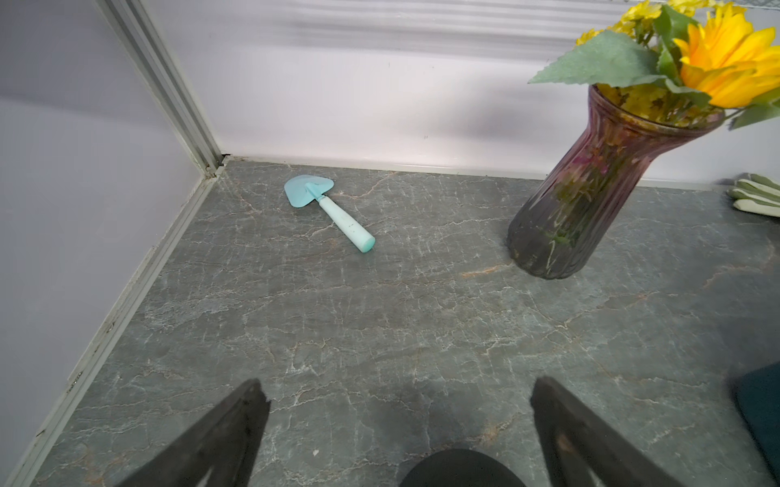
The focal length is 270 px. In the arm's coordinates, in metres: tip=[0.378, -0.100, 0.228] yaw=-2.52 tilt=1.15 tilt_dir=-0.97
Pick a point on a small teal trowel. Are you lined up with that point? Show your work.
Small teal trowel: pixel (304, 188)
Spot straight below the gripper: (383, 448)
Offset right in the image ≈ -0.130 m
Offset up in the image ≈ 0.305 m
Image right, in the arm's axes = (cos(yaw), sin(yaw)) = (cos(-2.52), sin(-2.52)) = (-0.813, -0.582)
Image up, in the arm's axes = (-sin(yaw), cos(yaw)) = (0.582, -0.813)
Move = offset right × image right + offset up × image up = -0.130 × (-0.813, -0.582) + 0.305 × (0.582, -0.813) = (0.283, -0.172) m
Goal = tip + move = (0.378, -0.100) + (0.283, -0.172) = (0.661, -0.272) m
Length of the move = √(0.283² + (-0.172)²) = 0.331 m
Lined up (within 0.02 m)? 0.331 ≥ 0.02, so no
